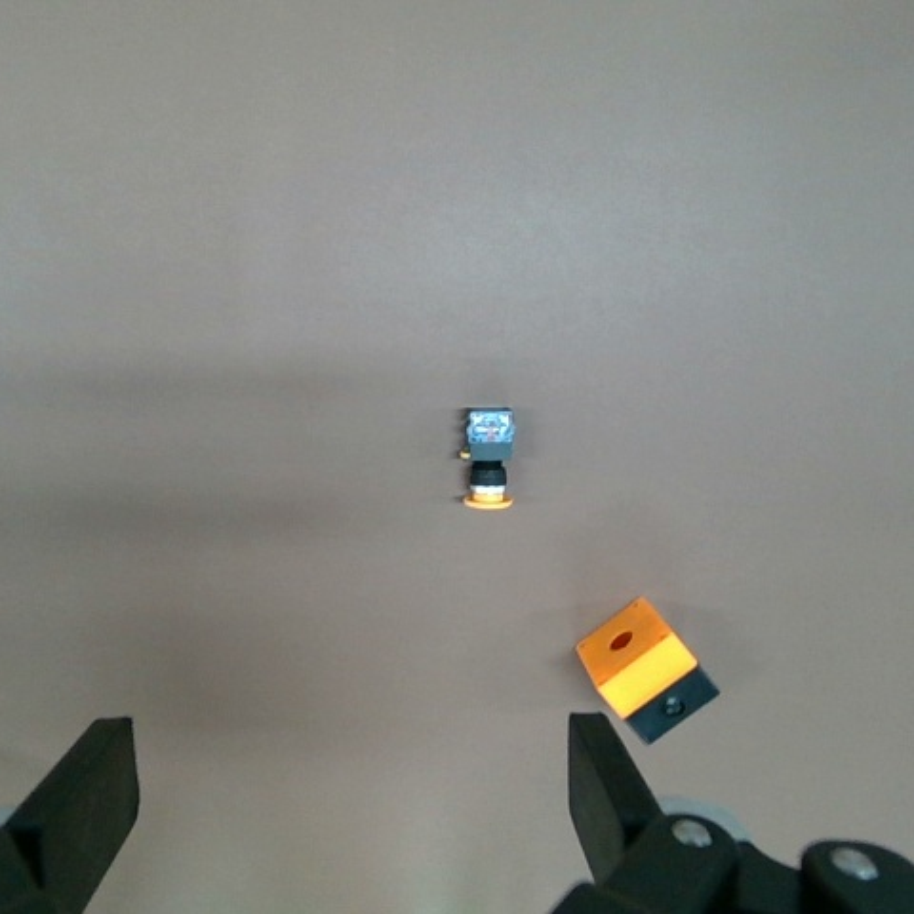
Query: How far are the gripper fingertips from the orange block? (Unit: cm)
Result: Approximately 44.6 centimetres.
